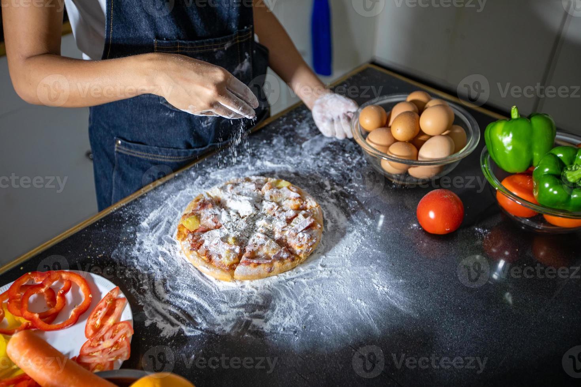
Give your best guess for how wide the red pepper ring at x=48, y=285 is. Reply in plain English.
I'd put it at 65 mm.
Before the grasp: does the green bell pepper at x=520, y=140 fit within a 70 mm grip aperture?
nope
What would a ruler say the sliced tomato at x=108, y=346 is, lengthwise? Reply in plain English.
About 72 mm.
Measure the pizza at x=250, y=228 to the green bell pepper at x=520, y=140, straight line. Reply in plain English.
Looks like 385 mm.
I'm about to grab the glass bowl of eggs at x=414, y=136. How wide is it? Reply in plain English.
Roughly 185 mm.
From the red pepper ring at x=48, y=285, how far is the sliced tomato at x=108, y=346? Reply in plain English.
~126 mm
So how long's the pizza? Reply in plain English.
201 mm or so.
